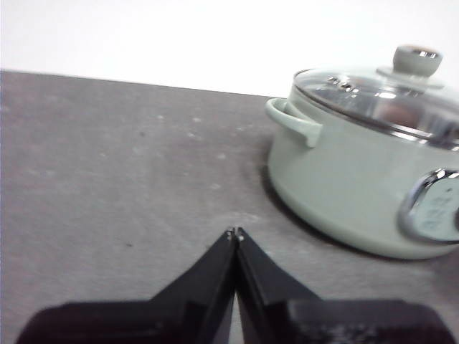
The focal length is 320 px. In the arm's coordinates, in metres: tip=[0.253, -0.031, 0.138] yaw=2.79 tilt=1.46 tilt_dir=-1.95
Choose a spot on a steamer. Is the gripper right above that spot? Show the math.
Steamer: pixel (351, 186)
Where the gripper would land: below the image
Error right in the image ≈ 0.114 m
Error up in the image ≈ 0.150 m
Image right, in the arm's axes = (cos(yaw), sin(yaw)) = (cos(2.79), sin(2.79)) = (-0.939, 0.344)
Image up, in the arm's axes = (-sin(yaw), cos(yaw)) = (-0.344, -0.939)
Move = error right * image right + error up * image up = 0.114 * (-0.939, 0.344) + 0.150 * (-0.344, -0.939) = (-0.159, -0.102) m
Target = tip + move = (0.253, -0.031) + (-0.159, -0.102) = (0.094, -0.133) m
Distance to move = sqrt((-0.159)^2 + (-0.102)^2) = 0.189 m
Lined up (within 0.02 m)? 0.189 >= 0.02, so no
